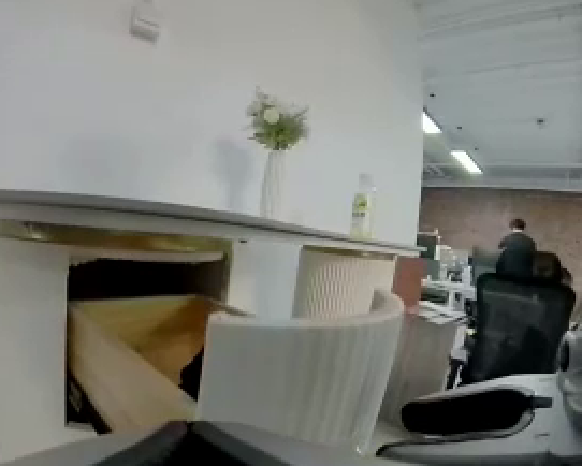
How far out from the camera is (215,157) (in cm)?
102.4

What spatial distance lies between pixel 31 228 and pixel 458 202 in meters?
6.921

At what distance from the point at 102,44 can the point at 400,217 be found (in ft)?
5.871

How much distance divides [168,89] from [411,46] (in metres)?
1.897

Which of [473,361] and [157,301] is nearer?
[157,301]

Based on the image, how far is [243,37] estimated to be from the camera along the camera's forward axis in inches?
42.56

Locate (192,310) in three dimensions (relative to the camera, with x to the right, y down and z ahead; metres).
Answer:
(-0.146, 0.118, 0.465)

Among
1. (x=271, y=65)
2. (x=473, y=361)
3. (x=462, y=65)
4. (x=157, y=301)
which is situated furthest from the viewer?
(x=462, y=65)

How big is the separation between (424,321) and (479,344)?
12.13 inches

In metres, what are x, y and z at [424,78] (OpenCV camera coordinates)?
(1.446, -1.607, 3.375)

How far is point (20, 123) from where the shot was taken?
0.588 meters

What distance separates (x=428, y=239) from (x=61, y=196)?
418.1 cm

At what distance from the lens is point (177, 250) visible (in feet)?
1.195

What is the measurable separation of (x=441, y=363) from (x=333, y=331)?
1889mm

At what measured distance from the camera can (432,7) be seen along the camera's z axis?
2279 millimetres

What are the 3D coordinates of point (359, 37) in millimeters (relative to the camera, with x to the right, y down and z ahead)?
(395, -1004, 1633)

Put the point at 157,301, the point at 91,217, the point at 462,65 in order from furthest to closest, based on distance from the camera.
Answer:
the point at 462,65
the point at 157,301
the point at 91,217

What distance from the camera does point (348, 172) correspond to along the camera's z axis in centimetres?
157.8

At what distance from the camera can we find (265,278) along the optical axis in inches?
48.54

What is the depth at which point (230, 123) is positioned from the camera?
106.1cm

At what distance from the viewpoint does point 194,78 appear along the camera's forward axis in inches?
37.28

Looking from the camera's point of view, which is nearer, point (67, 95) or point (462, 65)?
point (67, 95)

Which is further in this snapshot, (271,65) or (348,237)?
(271,65)
